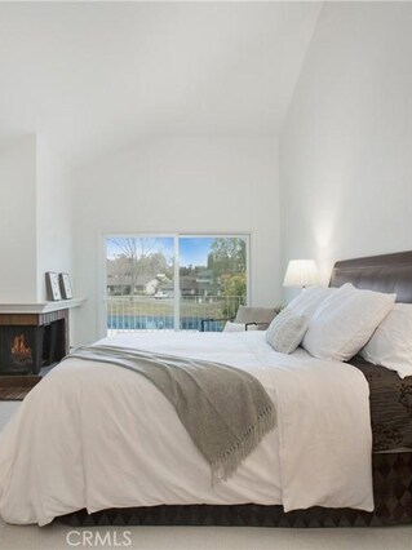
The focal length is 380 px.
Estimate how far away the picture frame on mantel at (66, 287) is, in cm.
484.4
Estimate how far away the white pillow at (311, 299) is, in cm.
262.3
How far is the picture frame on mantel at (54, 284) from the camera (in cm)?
441.4
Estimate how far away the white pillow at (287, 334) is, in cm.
220.9
